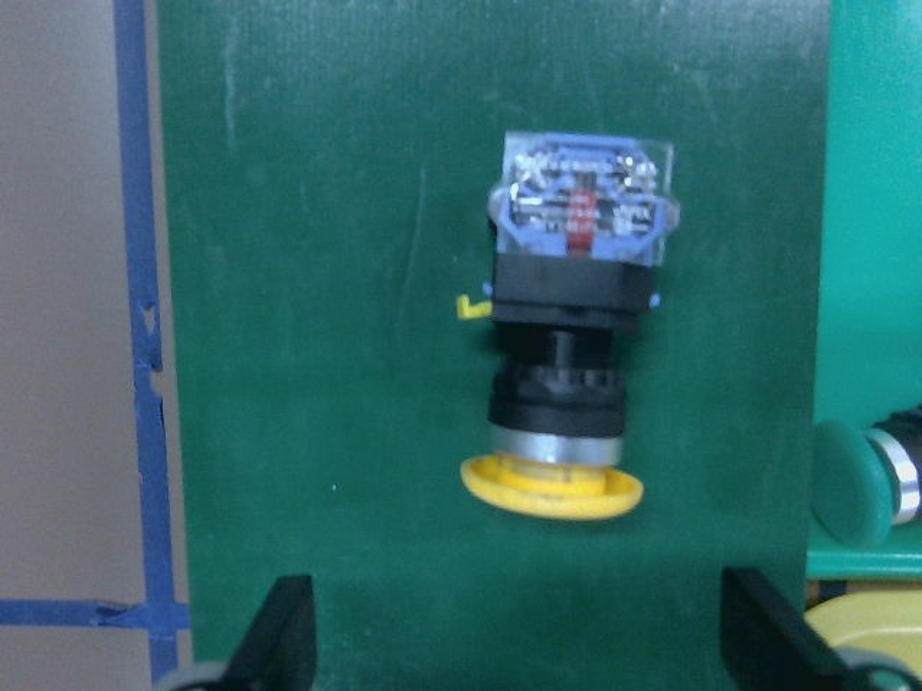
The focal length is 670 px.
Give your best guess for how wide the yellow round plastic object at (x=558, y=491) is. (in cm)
Side to side, the width of the yellow round plastic object at (x=558, y=491) is about 1.1 cm.
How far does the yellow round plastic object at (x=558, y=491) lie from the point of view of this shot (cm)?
From where the picture was taken, the yellow round plastic object at (x=558, y=491) is about 13.5 cm away.
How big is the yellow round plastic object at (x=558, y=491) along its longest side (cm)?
At full length, the yellow round plastic object at (x=558, y=491) measures close to 3.9 cm.
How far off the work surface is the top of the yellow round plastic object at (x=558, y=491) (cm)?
The top of the yellow round plastic object at (x=558, y=491) is 2.4 cm above the work surface.
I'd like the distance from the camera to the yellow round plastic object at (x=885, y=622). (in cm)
The scene depth at the yellow round plastic object at (x=885, y=622) is 20.5 cm.
